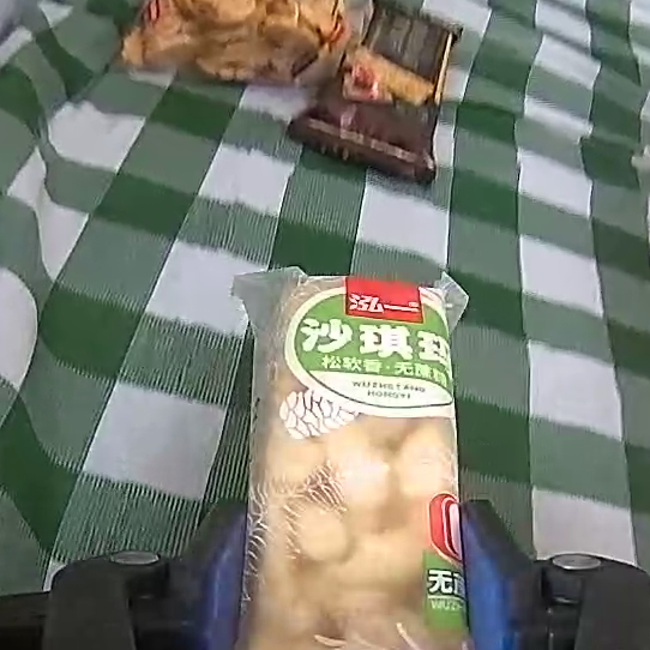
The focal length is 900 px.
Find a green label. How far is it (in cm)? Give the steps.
Position in the image: (385, 367)
Opposite edges: (286, 334), (451, 372)
Span in pixels = sqrt((451 - 286)**2 + (372 - 334)**2) = 169 px
True span ~ 3.2 cm
Depth = focal length * true span / span in pixels = 900 * 3.2 / 169 = 17.0 cm
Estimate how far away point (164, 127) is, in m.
0.317
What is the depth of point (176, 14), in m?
0.325
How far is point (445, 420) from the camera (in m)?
0.160
